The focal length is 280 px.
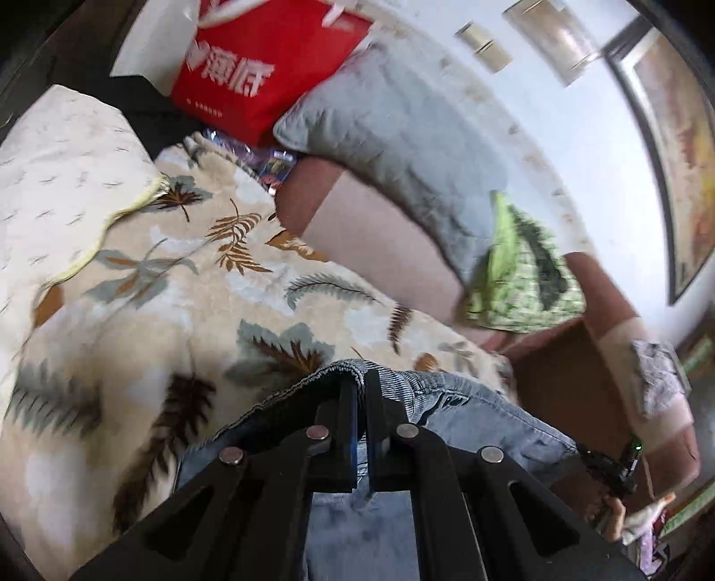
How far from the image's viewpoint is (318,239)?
576mm

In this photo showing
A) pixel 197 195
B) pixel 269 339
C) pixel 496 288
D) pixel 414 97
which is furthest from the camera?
pixel 496 288

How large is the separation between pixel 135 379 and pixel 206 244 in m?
0.22

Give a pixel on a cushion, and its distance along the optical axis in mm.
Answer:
(402,134), 467 mm

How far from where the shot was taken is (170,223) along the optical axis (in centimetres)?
33.1

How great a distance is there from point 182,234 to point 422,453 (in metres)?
0.41

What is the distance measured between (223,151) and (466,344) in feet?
2.56

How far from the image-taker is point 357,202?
0.55m

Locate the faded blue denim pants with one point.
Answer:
(469, 402)

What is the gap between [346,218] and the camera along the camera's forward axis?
559 millimetres

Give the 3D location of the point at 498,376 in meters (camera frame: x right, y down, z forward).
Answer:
(0.436, 0.213, 0.742)

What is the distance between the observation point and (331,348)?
1.339ft

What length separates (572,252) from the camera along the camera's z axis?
900 millimetres

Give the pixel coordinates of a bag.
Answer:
(255, 67)

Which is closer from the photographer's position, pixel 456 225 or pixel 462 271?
pixel 456 225

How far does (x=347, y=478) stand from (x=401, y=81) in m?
0.70

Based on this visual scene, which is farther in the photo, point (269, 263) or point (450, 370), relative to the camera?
point (450, 370)

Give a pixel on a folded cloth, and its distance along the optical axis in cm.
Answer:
[523,273], 61.5 cm

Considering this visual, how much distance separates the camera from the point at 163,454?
0.571 ft

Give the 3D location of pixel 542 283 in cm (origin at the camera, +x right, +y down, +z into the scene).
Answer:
(53.0, -6.9, 64.8)

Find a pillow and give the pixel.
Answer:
(58, 157)

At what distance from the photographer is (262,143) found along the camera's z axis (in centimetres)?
45.8

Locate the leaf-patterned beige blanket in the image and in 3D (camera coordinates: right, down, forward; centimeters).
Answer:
(134,313), at (-20.2, 0.5, 19.1)
